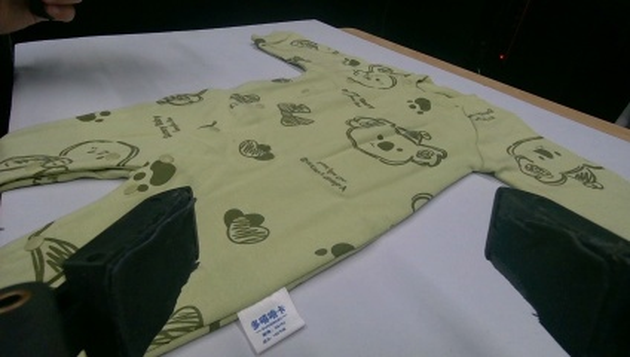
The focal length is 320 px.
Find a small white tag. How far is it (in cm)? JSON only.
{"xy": [271, 319], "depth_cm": 15.0}
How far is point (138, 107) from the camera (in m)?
0.307
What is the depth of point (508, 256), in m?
0.078
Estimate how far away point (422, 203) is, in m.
0.221
